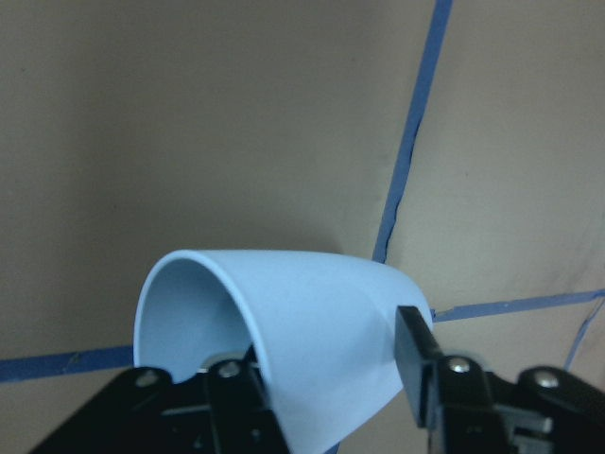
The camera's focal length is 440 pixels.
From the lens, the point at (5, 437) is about 171 mm away.
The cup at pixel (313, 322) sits 143 mm from the camera.
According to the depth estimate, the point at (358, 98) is 206 mm from the camera.
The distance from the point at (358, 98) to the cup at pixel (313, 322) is 113 mm.
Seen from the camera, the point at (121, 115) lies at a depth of 159 mm.
